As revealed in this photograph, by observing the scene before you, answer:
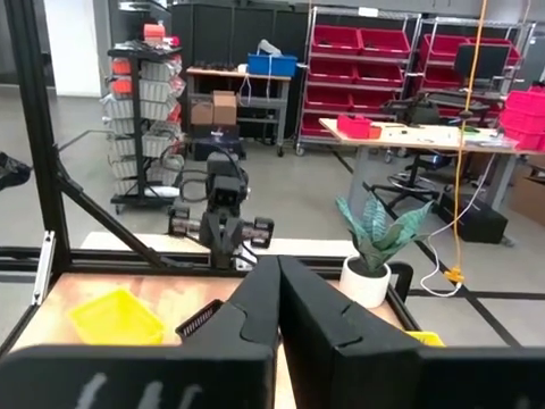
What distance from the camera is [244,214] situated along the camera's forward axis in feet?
9.728

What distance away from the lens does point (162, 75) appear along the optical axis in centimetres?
256.7

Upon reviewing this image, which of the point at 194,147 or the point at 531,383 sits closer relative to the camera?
the point at 531,383

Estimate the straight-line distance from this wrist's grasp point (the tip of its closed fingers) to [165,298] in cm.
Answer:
69.0

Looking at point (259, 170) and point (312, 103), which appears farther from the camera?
point (312, 103)

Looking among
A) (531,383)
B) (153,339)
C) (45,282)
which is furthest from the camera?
(45,282)

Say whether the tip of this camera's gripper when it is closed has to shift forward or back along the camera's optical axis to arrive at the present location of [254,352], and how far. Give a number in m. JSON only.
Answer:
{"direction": "back", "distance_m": 0.072}

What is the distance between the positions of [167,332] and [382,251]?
0.433 meters

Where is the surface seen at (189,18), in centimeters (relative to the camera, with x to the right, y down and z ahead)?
(-93.5, -207.4, 405.4)

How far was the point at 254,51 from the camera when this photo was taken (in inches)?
166.53

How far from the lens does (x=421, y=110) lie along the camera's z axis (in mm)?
2925

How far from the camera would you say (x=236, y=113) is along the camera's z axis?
13.071 ft

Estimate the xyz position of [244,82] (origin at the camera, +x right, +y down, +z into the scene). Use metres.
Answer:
(-0.315, -1.353, 4.089)

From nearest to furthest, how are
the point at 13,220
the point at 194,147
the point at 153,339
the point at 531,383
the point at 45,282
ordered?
the point at 531,383
the point at 153,339
the point at 45,282
the point at 13,220
the point at 194,147

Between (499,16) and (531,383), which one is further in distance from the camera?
(499,16)

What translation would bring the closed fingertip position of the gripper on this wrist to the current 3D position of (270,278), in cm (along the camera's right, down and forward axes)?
(-0.1, -0.2, -2.2)

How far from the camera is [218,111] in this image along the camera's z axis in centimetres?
391.0

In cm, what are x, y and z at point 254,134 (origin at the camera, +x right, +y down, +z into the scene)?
(-22.7, -86.7, 459.9)

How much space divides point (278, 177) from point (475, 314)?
216.4 centimetres

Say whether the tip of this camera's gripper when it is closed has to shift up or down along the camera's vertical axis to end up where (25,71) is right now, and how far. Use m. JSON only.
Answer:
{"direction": "up", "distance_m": 0.259}

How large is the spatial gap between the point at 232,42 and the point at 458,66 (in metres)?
2.419

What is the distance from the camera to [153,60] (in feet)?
8.260

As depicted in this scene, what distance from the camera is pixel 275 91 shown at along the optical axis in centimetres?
424.8

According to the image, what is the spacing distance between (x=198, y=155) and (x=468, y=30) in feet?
11.357

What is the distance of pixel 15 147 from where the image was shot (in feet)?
11.460

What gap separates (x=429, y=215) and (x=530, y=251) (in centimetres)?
73.2

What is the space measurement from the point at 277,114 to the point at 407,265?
3.757m
